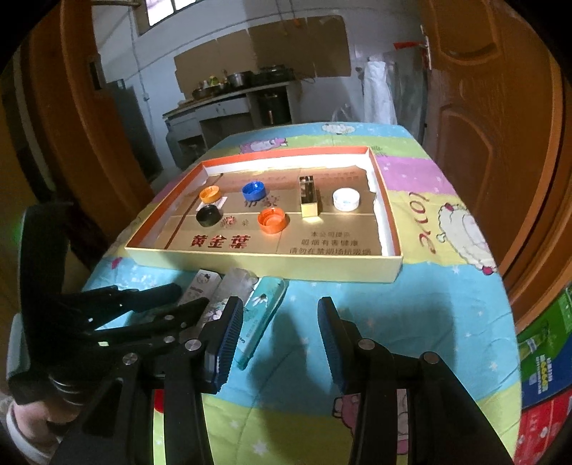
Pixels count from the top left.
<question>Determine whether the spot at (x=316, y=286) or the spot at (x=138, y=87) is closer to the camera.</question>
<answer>the spot at (x=316, y=286)</answer>
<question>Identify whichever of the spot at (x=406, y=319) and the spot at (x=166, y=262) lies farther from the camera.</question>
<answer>the spot at (x=166, y=262)</answer>
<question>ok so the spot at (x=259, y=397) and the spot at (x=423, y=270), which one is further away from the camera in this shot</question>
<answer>the spot at (x=423, y=270)</answer>
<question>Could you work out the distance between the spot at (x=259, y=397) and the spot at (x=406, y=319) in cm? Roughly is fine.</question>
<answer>about 12 centimeters</answer>
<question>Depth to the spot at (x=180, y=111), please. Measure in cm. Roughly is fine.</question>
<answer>about 155 centimeters</answer>
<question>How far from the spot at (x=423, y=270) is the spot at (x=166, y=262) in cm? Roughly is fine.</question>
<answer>about 26 centimeters</answer>
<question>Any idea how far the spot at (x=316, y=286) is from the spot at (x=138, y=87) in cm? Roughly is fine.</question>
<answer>about 316 centimeters</answer>
